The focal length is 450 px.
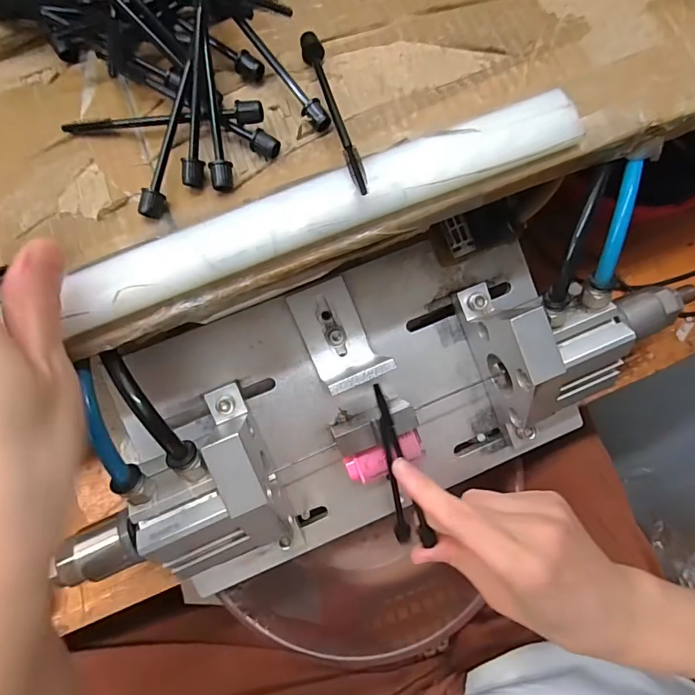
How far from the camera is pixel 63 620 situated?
29.8 cm

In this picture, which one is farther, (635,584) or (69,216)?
(635,584)

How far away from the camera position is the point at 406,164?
20.0 cm

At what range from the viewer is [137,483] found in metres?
0.22

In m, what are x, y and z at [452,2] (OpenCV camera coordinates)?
(0.054, -0.178, 0.233)

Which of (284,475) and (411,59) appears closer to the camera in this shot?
(411,59)

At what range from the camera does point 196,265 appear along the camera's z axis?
19.2 centimetres

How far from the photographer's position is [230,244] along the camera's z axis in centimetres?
19.4

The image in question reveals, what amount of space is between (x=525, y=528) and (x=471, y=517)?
1.07 inches

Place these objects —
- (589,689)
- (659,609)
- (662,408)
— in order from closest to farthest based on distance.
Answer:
1. (659,609)
2. (589,689)
3. (662,408)

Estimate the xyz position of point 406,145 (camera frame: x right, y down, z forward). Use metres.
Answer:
(0.027, -0.091, 0.203)

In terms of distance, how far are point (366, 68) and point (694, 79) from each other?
6.32 inches

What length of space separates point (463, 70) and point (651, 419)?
4.405 feet

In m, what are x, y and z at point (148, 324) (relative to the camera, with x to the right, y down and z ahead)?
(-0.089, -0.010, 0.201)

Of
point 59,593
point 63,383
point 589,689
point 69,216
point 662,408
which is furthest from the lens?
point 662,408

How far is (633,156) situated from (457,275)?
0.11 meters

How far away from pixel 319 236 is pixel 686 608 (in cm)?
27.6

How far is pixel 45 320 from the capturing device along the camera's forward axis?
0.17m

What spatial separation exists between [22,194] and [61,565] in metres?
0.18

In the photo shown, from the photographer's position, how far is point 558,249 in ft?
1.15

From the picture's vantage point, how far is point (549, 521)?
0.23 meters

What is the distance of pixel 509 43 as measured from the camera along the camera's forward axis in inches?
8.94
